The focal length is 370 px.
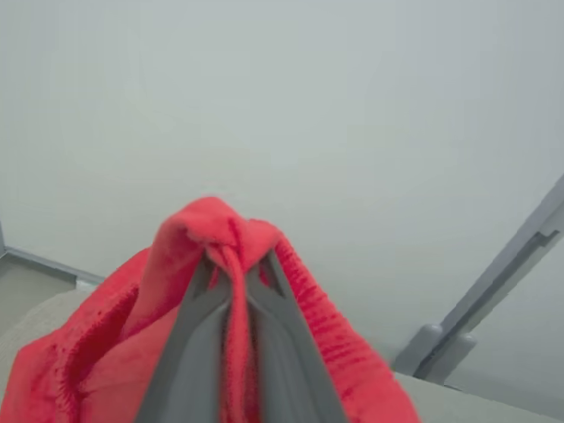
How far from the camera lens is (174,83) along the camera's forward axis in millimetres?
561

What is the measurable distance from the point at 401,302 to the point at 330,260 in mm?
162

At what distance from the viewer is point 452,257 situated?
25.92 inches

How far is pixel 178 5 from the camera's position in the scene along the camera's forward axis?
0.502 metres

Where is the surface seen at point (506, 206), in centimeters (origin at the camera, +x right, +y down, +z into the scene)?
(34.3, -0.8, 59.7)

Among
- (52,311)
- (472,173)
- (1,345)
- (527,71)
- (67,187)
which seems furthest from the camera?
(67,187)

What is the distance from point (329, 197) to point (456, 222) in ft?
0.677

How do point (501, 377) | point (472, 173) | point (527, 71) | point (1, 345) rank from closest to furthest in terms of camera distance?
point (1, 345) < point (527, 71) < point (472, 173) < point (501, 377)

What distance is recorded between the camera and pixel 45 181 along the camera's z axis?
27.33 inches

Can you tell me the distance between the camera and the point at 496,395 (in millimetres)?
833

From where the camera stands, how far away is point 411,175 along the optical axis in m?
0.591

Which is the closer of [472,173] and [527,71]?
[527,71]

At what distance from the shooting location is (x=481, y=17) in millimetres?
471

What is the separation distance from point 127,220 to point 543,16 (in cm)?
71.4

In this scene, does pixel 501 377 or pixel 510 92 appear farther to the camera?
pixel 501 377

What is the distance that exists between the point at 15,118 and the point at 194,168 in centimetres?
34.6

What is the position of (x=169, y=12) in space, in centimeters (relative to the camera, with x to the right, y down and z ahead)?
(-15.7, -27.9, 50.8)

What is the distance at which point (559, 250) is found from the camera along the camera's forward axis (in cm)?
63.1

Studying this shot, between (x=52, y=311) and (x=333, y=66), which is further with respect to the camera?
(x=333, y=66)

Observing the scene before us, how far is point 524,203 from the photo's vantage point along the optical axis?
0.592 metres

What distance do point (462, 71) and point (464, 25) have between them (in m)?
0.055

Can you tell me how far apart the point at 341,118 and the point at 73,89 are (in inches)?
17.28

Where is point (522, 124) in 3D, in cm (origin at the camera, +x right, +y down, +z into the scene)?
(32.6, -11.9, 53.1)
